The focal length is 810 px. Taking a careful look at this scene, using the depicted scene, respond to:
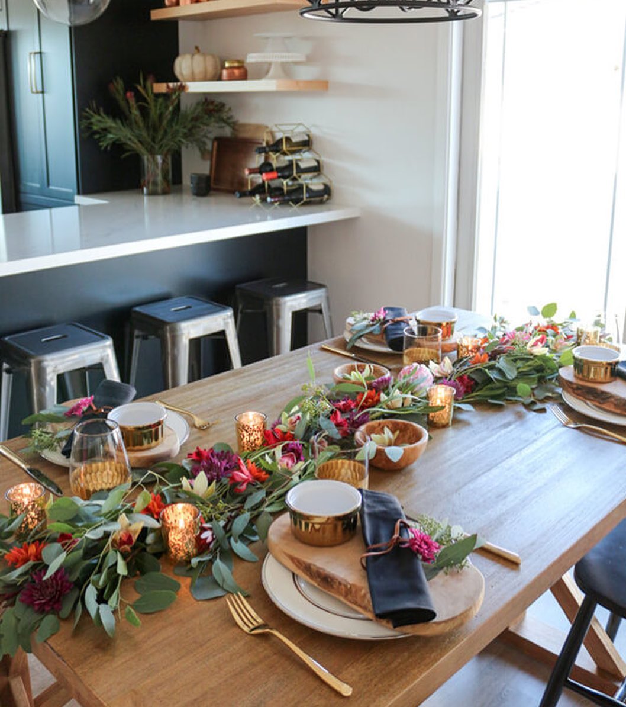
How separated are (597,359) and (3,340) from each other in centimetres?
204

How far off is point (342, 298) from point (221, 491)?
2797 mm

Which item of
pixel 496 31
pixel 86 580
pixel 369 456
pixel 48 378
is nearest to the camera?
pixel 86 580

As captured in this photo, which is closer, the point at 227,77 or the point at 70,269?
the point at 70,269

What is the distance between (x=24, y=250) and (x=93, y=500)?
6.19 ft

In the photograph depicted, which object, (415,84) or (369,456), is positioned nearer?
(369,456)

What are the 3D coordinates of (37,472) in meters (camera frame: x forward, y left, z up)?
(1.48, 0.50, -0.22)

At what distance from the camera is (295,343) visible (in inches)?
166

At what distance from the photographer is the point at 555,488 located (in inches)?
57.2

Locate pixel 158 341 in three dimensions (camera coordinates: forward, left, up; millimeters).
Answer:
(3703, 701, 52)

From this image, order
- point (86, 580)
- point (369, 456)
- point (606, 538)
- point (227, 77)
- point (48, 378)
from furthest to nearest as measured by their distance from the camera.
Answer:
point (227, 77) → point (48, 378) → point (606, 538) → point (369, 456) → point (86, 580)

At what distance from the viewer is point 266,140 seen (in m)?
3.98

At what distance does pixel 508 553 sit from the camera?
1228mm

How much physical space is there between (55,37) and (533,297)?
282cm

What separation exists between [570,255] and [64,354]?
2.01m

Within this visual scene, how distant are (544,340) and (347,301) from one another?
81.9 inches

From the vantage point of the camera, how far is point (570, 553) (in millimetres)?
1268

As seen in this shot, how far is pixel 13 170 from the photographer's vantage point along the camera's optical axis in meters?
4.98

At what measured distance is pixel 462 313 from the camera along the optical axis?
8.41 feet

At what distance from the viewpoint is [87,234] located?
3.23 m

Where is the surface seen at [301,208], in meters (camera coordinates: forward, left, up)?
(3.85, 0.05, 0.69)

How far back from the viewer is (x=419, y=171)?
142 inches

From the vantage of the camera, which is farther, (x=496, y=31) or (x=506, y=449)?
(x=496, y=31)
